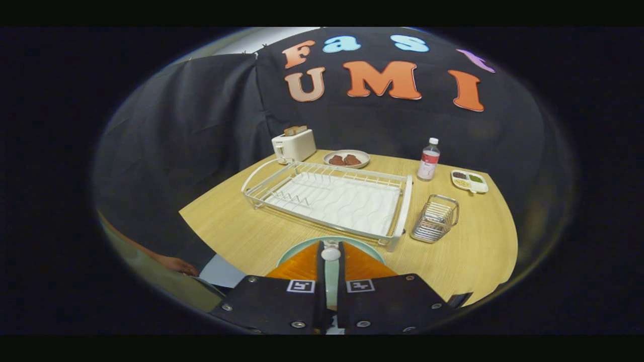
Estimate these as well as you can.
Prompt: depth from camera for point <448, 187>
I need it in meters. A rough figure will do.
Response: 0.46 m or so.

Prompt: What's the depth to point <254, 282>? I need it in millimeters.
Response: Roughly 70 mm.

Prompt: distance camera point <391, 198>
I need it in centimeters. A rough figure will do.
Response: The camera is 44 cm from point <391, 198>.

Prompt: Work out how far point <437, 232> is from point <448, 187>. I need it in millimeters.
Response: That's roughly 298 mm.

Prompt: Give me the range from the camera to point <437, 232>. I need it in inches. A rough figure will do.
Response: The depth is 10 in.

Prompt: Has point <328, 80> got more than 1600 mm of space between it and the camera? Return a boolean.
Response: False

